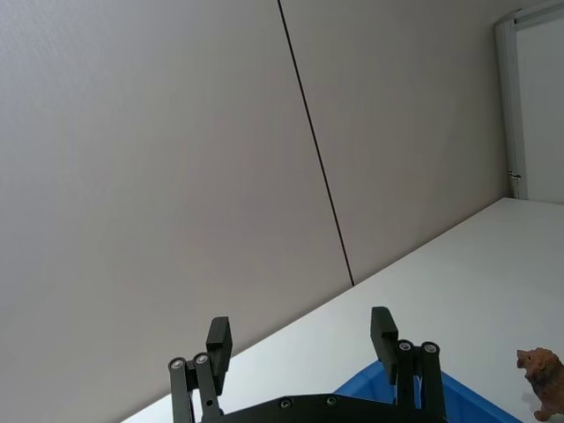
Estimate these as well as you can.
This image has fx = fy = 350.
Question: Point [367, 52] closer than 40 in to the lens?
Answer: yes

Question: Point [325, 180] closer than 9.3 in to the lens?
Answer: no

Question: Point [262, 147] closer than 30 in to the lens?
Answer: yes

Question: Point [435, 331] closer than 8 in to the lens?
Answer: no

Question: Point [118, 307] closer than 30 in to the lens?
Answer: yes

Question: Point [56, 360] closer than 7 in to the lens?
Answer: no

